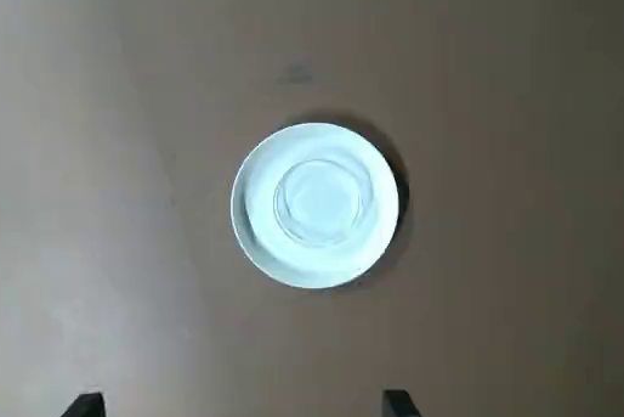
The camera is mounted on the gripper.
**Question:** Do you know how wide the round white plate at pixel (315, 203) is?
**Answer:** 7.4 inches.

